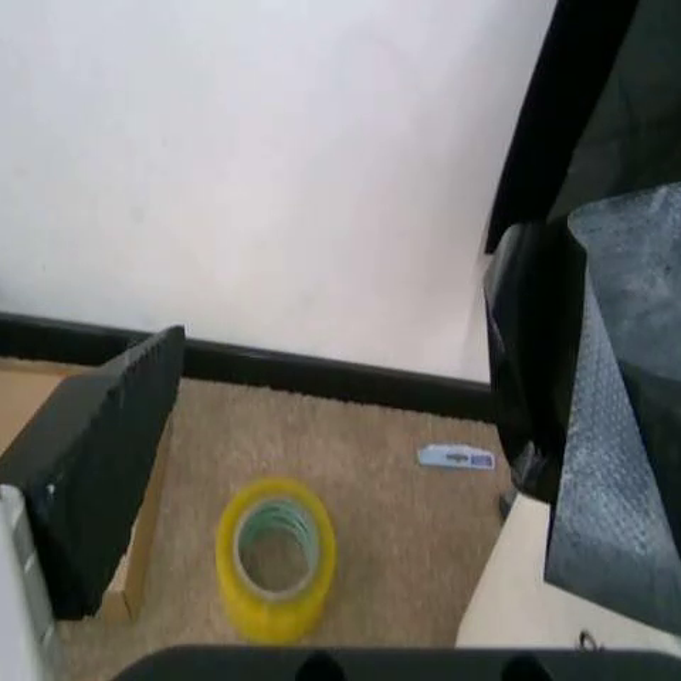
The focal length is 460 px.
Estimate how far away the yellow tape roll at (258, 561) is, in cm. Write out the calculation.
Real span ≈ 11.9 cm
Edge pixels: (216, 561), (335, 561)
Span in the image = 335 - 216 = 119 px
Distance = focal length · real span / span in the image = 460 · 11.9 / 119 = 46.0 cm
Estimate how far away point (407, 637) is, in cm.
48.2
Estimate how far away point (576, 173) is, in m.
0.385
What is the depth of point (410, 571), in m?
0.524
